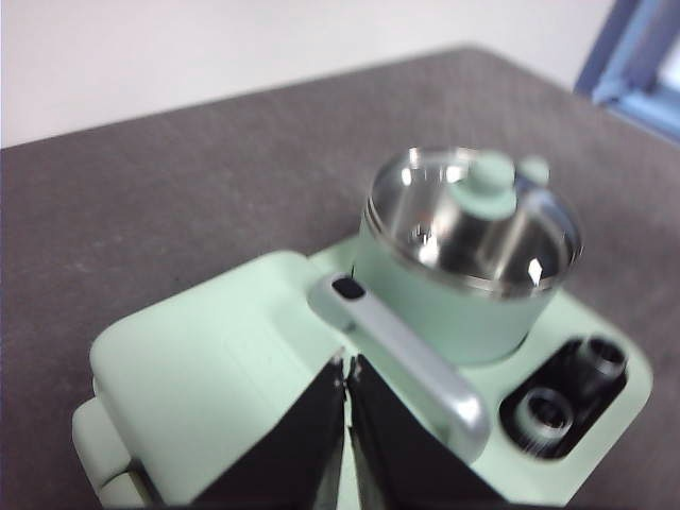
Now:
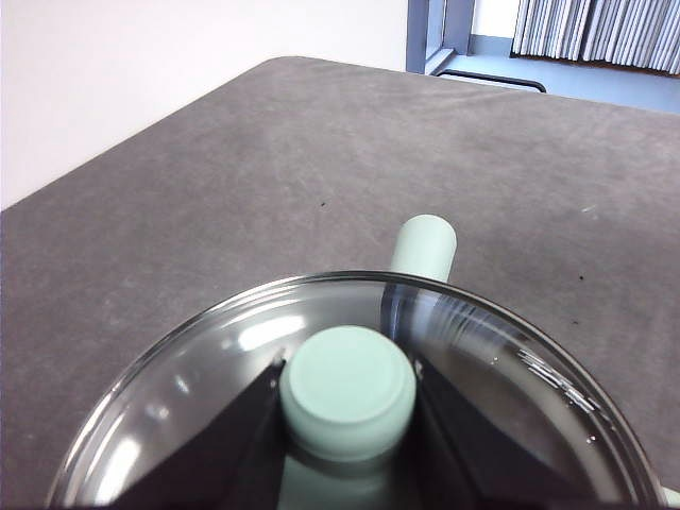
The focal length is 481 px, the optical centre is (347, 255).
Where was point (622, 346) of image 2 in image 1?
[626, 293]
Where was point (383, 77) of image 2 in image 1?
[548, 89]
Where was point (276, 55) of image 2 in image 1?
[471, 44]
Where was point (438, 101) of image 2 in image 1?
[583, 117]
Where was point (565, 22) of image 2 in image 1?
out of view
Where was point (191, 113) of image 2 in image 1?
[398, 66]
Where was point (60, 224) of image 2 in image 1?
[306, 107]
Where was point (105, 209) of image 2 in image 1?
[333, 108]
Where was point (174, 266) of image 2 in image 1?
[368, 153]
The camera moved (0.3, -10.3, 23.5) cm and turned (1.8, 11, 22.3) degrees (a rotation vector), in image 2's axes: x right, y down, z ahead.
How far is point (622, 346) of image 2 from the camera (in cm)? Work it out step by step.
Same point in image 1: (626, 293)
Lens distortion: small
With the camera's turn undone = (626, 293) rotated by (-1.8, -11, -22.3) degrees = (513, 221)
Parallax in y = 221 − 346 = -125 px
Pixels from centre = 221 − 255 = -34 px
Depth = (focal length × move down − pixels from centre × move ahead) / parallax = (481 × (-10.3) − (-34) × 23.5) / (-125) = (-4954.3 − (-799)) / (-125) = -4155.3 / (-125) = 33.2 cm
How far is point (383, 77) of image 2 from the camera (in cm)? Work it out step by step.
Same point in image 1: (548, 89)
Lens distortion: small
With the camera's turn undone = (548, 89) rotated by (-1.8, -11, -22.3) degrees = (378, 70)
Parallax in y = 70 − 77 = -7 px, too small to triangulate
Estimated depth ≈ 73.6 cm
